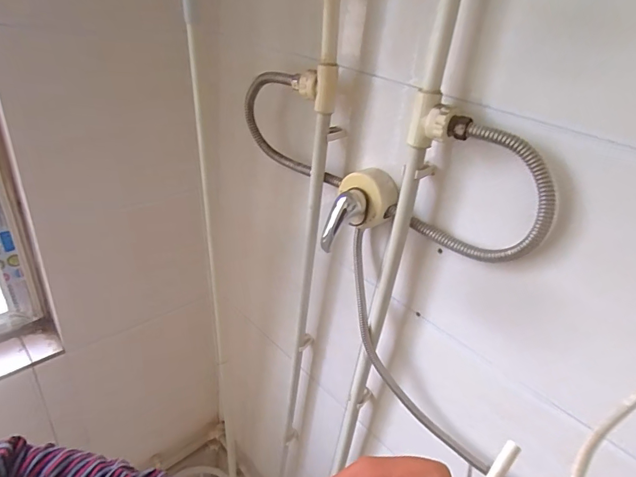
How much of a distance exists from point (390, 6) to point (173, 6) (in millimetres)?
735

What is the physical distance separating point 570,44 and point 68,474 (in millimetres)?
826

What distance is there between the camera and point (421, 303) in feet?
1.985

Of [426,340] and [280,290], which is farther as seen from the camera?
[280,290]

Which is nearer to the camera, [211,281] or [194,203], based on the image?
[194,203]

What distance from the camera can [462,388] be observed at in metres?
0.587

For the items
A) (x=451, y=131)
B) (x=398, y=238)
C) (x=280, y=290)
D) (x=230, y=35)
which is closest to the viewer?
(x=451, y=131)

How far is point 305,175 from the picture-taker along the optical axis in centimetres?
67.1

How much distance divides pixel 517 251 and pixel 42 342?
0.879 meters

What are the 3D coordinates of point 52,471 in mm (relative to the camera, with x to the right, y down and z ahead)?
(-202, 177, 314)

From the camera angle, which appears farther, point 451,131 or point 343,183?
point 343,183

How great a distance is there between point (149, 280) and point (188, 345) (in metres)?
0.221

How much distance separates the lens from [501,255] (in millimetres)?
478

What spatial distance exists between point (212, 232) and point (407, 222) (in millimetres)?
564

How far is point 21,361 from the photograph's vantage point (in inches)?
31.37

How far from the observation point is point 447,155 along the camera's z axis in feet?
1.704

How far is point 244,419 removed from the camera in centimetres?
105.4

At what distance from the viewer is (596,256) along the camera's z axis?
45.0 cm

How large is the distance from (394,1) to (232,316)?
3.051 ft

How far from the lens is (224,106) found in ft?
3.114

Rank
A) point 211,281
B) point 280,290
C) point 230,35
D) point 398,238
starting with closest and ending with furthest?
point 398,238 → point 230,35 → point 280,290 → point 211,281

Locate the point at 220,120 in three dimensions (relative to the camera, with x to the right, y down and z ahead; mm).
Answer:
(-227, -273, 962)

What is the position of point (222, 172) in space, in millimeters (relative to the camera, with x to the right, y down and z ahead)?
(-206, -143, 898)
